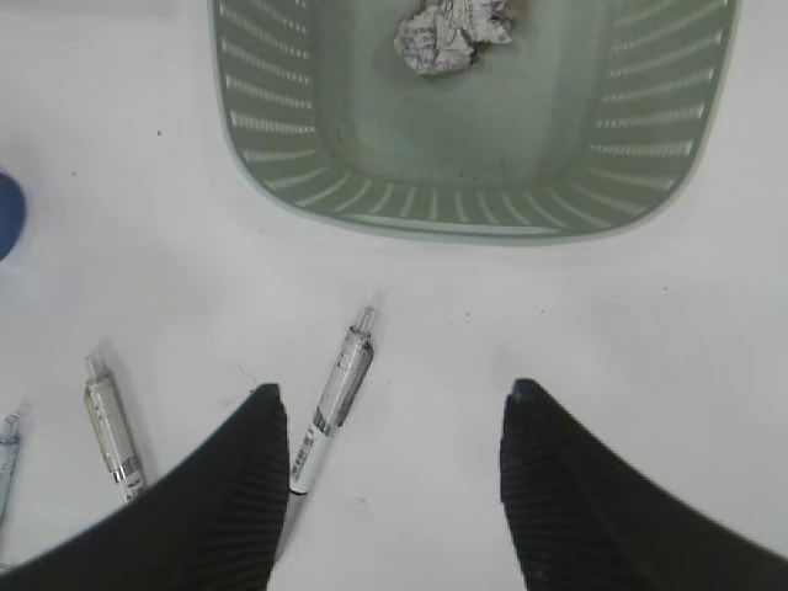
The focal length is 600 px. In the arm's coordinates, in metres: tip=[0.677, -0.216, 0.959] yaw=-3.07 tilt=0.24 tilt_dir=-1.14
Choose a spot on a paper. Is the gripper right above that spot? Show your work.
Paper: pixel (438, 40)
Spot straight below the gripper: (414, 257)
Offset right in the image ≈ 0.010 m
Offset up in the image ≈ 0.093 m
Image right, in the arm's axes = (cos(yaw), sin(yaw)) = (cos(-3.07), sin(-3.07)) = (-0.997, -0.072)
Image up, in the arm's axes = (-sin(yaw), cos(yaw)) = (0.072, -0.997)
Move = offset right × image right + offset up × image up = 0.010 × (-0.997, -0.072) + 0.093 × (0.072, -0.997) = (-0.003, -0.093) m
New position = tip + move = (0.677, -0.216) + (-0.003, -0.093) = (0.674, -0.309) m
Distance to move = √((-0.003)² + (-0.093)²) = 0.093 m
Lined up (within 0.02 m)? 0.093 ≥ 0.02, so no
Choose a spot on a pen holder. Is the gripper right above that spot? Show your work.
Pen holder: pixel (12, 200)
Spot straight below the gripper: (414, 257)
Offset right in the image ≈ -0.185 m
Offset up in the image ≈ 0.026 m
Image right, in the arm's axes = (cos(yaw), sin(yaw)) = (cos(-3.07), sin(-3.07)) = (-0.997, -0.072)
Image up, in the arm's axes = (-sin(yaw), cos(yaw)) = (0.072, -0.997)
Move = offset right × image right + offset up × image up = -0.185 × (-0.997, -0.072) + 0.026 × (0.072, -0.997) = (0.186, -0.013) m
New position = tip + move = (0.677, -0.216) + (0.186, -0.013) = (0.863, -0.229) m
Distance to move = √(0.186² + (-0.013)²) = 0.186 m
Lined up (within 0.02 m)? 0.186 ≥ 0.02, so no
